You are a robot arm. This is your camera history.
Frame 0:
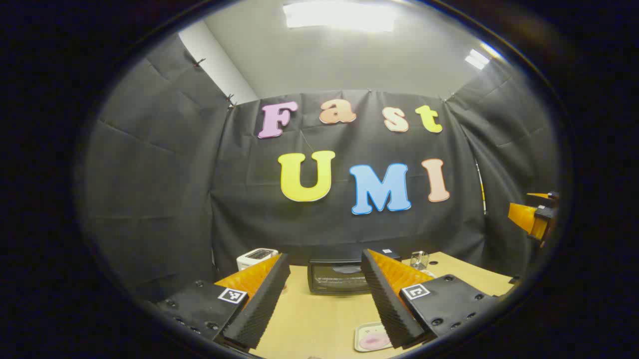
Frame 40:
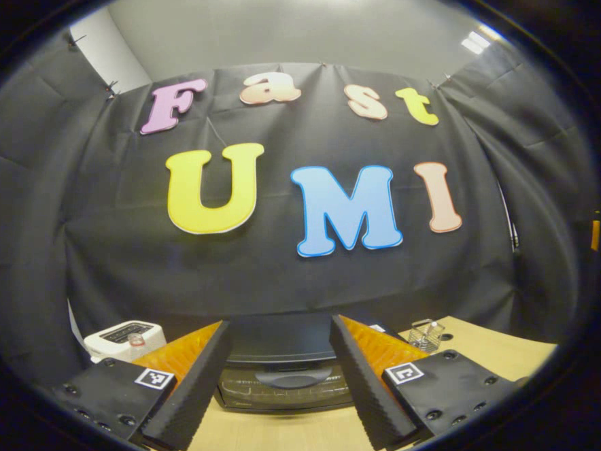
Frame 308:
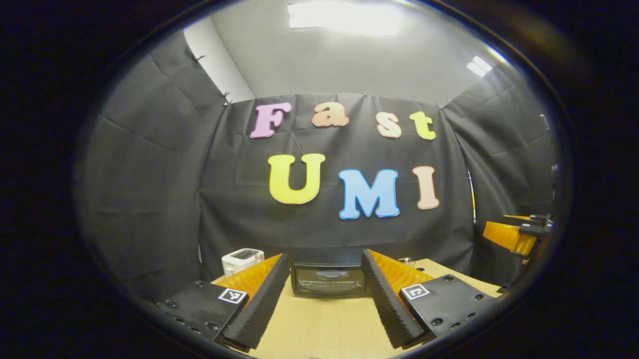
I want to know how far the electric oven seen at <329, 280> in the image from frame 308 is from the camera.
49.6 centimeters.

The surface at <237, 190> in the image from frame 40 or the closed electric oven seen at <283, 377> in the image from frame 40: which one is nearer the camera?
The closed electric oven seen at <283, 377> in the image from frame 40.

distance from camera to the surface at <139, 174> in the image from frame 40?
63.6 centimeters.

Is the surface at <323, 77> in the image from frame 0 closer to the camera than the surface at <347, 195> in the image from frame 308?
No.

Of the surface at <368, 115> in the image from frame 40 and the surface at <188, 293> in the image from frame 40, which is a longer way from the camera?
The surface at <368, 115> in the image from frame 40.

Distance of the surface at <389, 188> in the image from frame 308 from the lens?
91.1 centimeters.

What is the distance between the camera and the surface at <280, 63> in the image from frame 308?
191.8 centimeters.

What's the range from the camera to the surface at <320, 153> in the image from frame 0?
99.3 centimeters.

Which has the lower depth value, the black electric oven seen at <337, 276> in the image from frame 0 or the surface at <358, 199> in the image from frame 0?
The black electric oven seen at <337, 276> in the image from frame 0.

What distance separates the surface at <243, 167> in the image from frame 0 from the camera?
102.5 centimeters.

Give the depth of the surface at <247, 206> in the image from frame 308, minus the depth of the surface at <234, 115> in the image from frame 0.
-29.0 centimeters.

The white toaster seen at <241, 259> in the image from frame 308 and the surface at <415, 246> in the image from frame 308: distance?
95.9 centimeters.

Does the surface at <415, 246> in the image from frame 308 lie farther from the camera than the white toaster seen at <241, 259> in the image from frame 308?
Yes.

